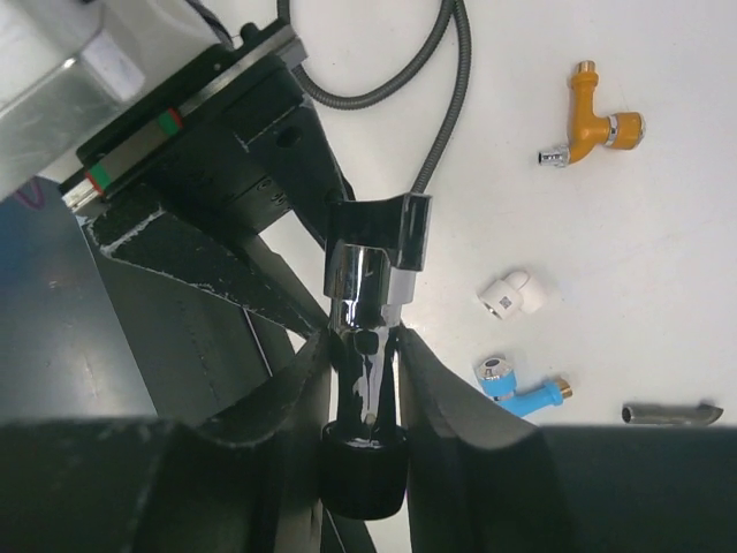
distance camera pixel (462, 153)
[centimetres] Approx. 49.3 centimetres
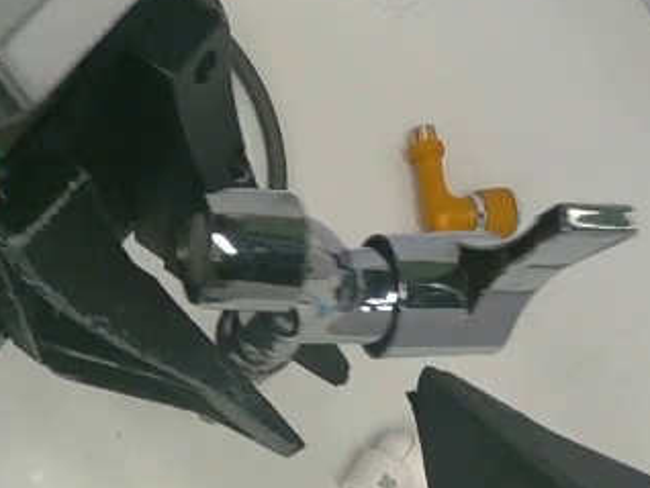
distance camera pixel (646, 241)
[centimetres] Approx. 69.1 centimetres
